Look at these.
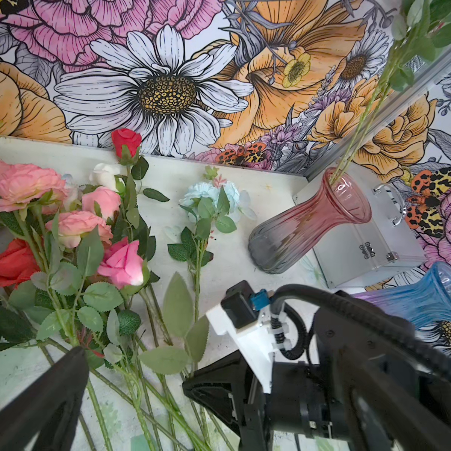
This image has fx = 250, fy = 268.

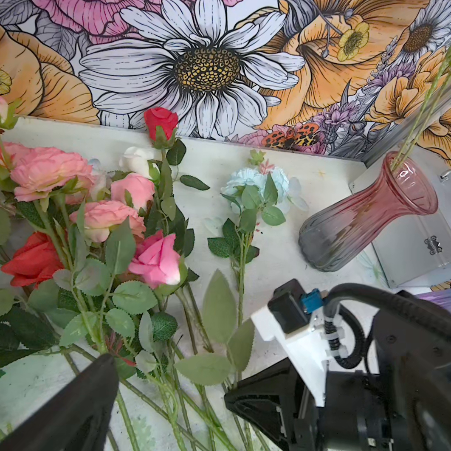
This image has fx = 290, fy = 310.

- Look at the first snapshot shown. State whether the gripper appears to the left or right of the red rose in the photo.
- right
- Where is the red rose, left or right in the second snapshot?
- left
